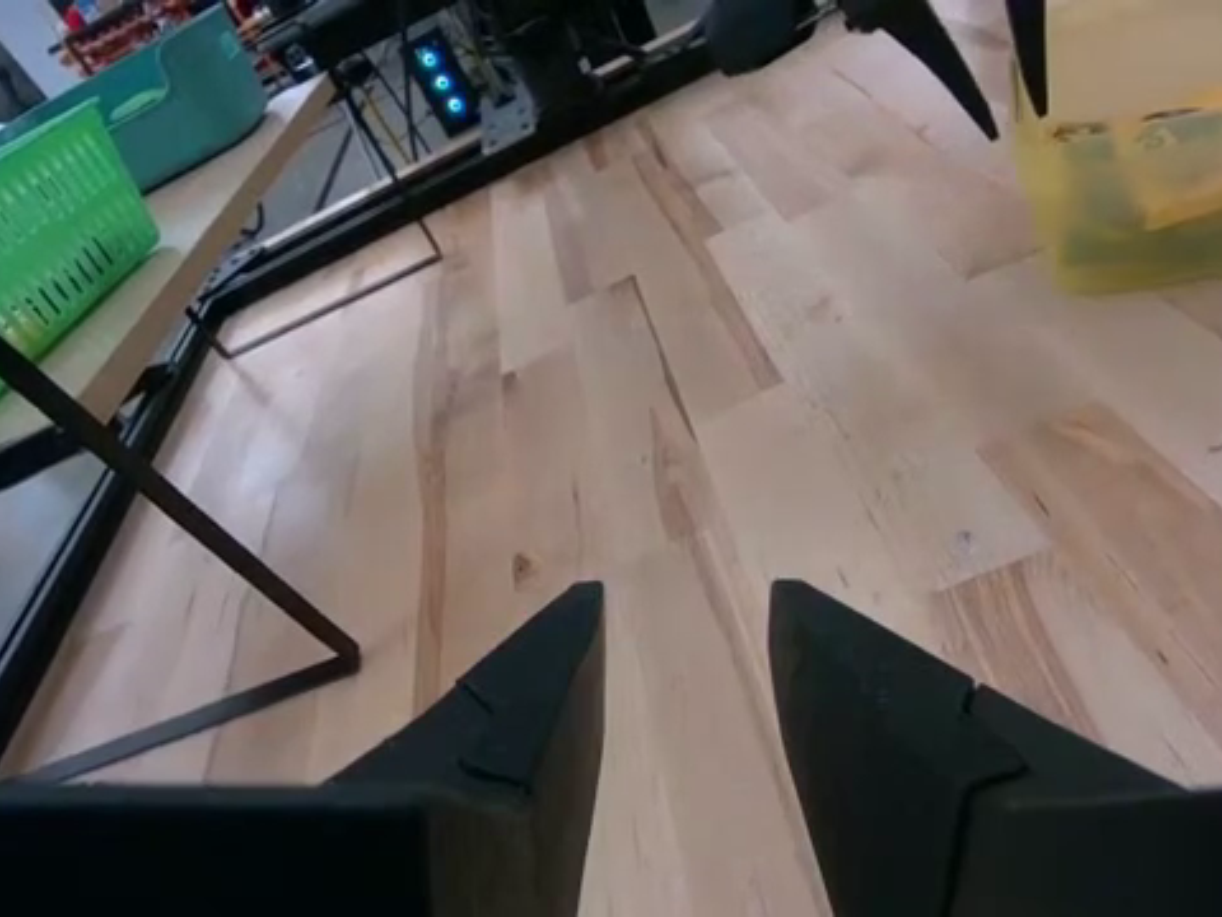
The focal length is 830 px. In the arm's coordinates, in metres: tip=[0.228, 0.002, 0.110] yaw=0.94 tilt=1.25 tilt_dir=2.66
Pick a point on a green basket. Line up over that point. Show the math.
Green basket: pixel (6, 250)
Where the gripper would land: below the image
Offset right in the image ≈ -0.217 m
Offset up in the image ≈ 0.189 m
Image right, in the arm's axes = (cos(yaw), sin(yaw)) = (cos(0.94), sin(0.94)) = (0.590, 0.808)
Image up, in the arm's axes = (-sin(yaw), cos(yaw)) = (-0.808, 0.590)
Move = offset right · image right + offset up · image up = -0.217 · (0.590, 0.808) + 0.189 · (-0.808, 0.590) = (-0.281, -0.064) m
Target = tip + move = (0.228, 0.002) + (-0.281, -0.064) = (-0.053, -0.062) m
Length of the move = √((-0.281)² + (-0.064)²) = 0.288 m
Lined up before moving (within 0.02 m)? 0.288 ≥ 0.02, so no
